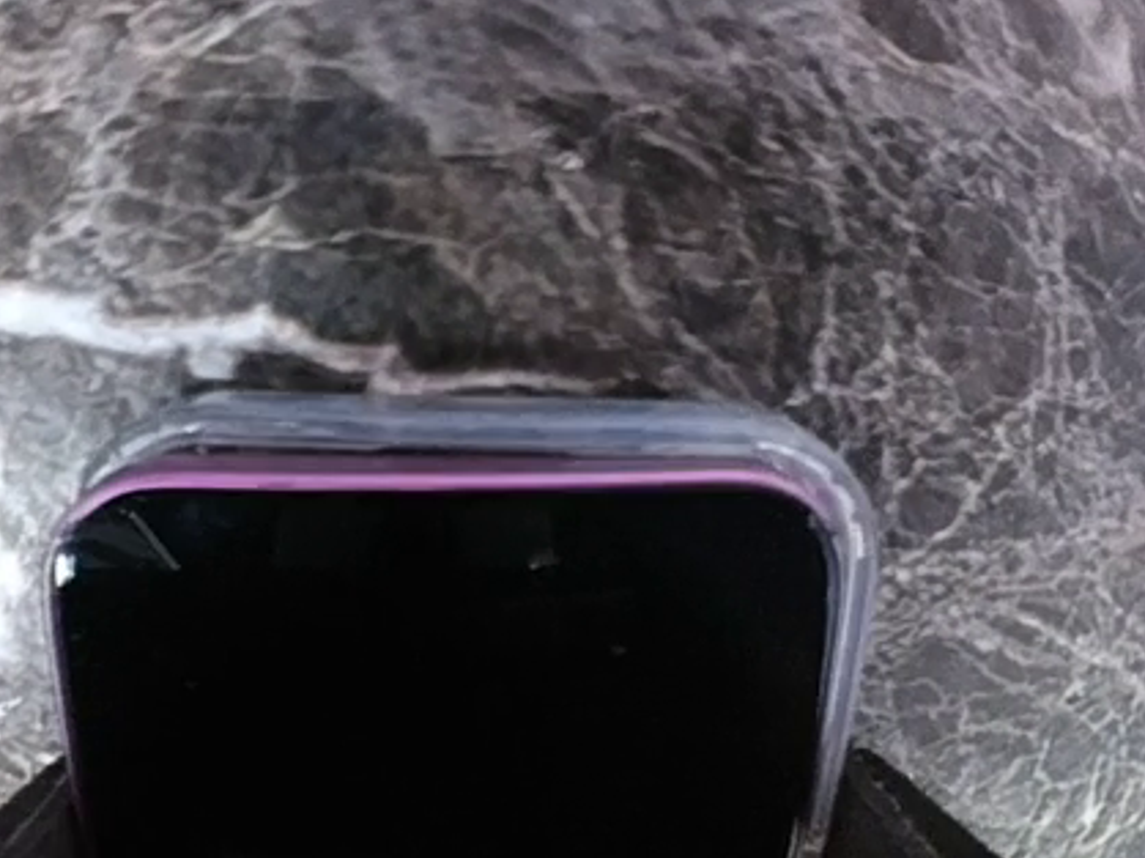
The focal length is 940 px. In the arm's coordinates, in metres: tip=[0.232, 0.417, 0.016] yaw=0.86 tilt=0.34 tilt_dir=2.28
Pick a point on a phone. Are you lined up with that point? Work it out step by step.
Phone: pixel (447, 777)
Going straight down, the gripper lands at: (465, 813)
Gap right in the picture ≈ -0.002 m
Gap up in the picture ≈ 0.010 m
Picture right, in the arm's axes = (cos(yaw), sin(yaw)) = (cos(0.86), sin(0.86)) = (0.652, 0.758)
Picture up, in the arm's axes = (-sin(yaw), cos(yaw)) = (-0.758, 0.652)
Move = gap right × picture right + gap up × picture up = -0.002 × (0.652, 0.758) + 0.010 × (-0.758, 0.652) = (-0.009, 0.005) m
Target = tip + move = (0.232, 0.417) + (-0.009, 0.005) = (0.223, 0.422) m
Distance to move = √((-0.009)² + 0.005²) = 0.010 m
Lined up (within 0.02 m)? 0.010 < 0.02, so yes
